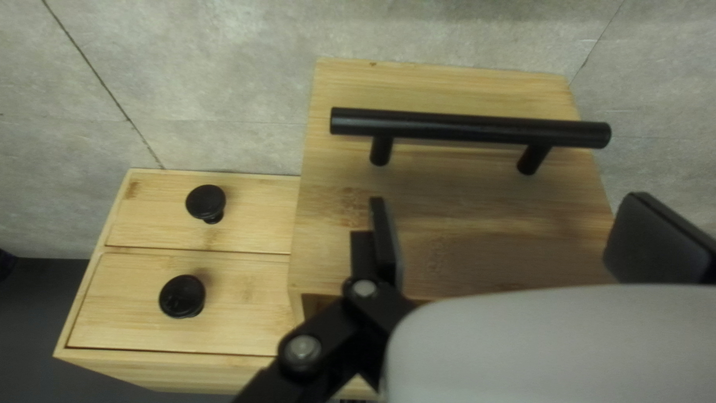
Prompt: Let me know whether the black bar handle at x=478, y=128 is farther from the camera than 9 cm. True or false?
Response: True

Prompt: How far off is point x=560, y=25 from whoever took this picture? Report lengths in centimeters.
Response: Around 22.1 cm

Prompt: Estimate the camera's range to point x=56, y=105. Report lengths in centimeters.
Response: Around 28.9 cm

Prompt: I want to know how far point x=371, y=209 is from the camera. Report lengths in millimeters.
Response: Around 138 mm

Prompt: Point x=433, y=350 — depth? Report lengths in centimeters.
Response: Around 7.3 cm

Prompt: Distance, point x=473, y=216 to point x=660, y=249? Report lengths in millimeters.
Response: Around 80 mm

